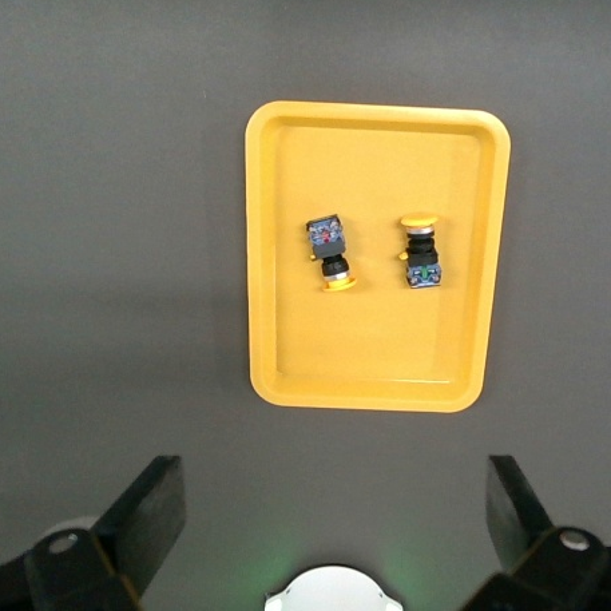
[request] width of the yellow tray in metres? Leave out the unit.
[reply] 0.263
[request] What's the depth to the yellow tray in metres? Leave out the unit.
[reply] 0.605
